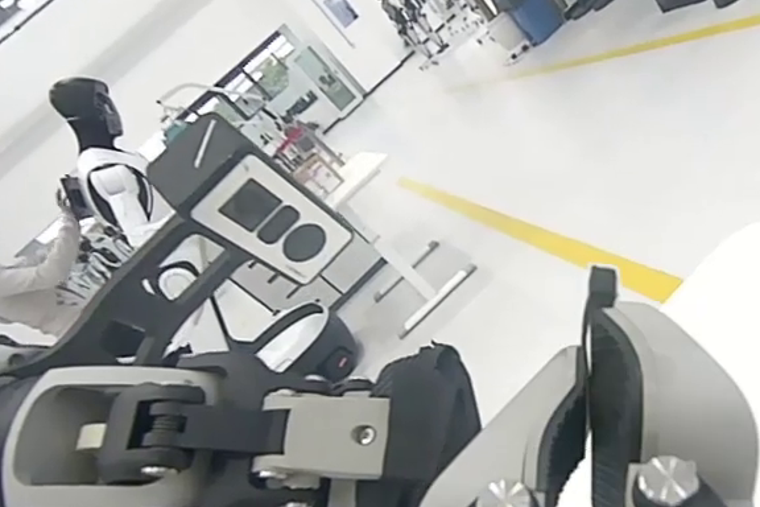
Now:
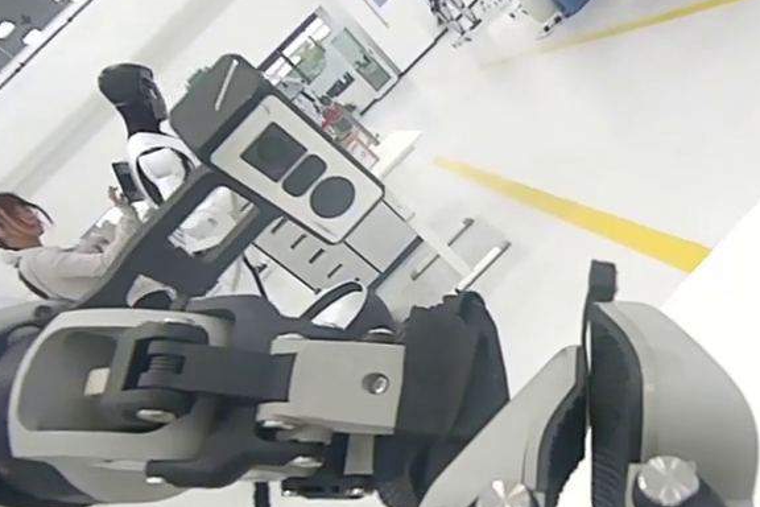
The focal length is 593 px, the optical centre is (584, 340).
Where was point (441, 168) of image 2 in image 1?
[406, 190]
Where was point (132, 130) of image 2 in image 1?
[84, 145]
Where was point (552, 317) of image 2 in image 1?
[519, 337]
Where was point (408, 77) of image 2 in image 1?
[373, 97]
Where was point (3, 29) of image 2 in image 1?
out of view
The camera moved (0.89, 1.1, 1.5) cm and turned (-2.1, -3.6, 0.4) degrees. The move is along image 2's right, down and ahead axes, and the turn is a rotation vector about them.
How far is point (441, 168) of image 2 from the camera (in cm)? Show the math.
In image 1: (406, 190)
Lens distortion: small
Without the rotation = (406, 190) rotated by (2.1, 3.6, -0.4) degrees = (443, 170)
Parallax in x = 443 - 441 = 2 px, too small to triangulate
Depth by eye ≈ 471.8 cm
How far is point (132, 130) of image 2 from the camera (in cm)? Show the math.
In image 1: (84, 145)
Lens distortion: small
Without the rotation = (84, 145) rotated by (2.1, 3.6, -0.4) degrees = (138, 134)
Parallax in x = 138 - 132 = 6 px, too small to triangulate
Depth by eye ≈ 255.3 cm
